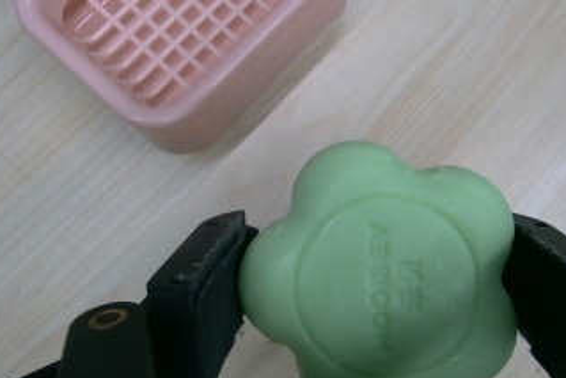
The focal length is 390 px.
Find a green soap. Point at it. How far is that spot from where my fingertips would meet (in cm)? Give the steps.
Where the fingertips would meet: at (370, 238), depth ≈ 11.4 cm
Green soap: at (371, 290), depth ≈ 7.8 cm
Forward = object depth - fingertip depth = 7.8 - 11.4 = -3.6 cm
Right of the fingertips ≈ -0.3 cm
Down from the fingertips ≈ 0.8 cm
Distance = √(forward² + right² + down²) = √((-3.6)² + (-0.3)² + 0.8²) = 3.7 cm
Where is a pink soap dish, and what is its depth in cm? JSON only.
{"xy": [178, 59], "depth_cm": 16.4}
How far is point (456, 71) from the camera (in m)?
0.187
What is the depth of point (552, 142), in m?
0.186
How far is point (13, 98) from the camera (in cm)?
17.3
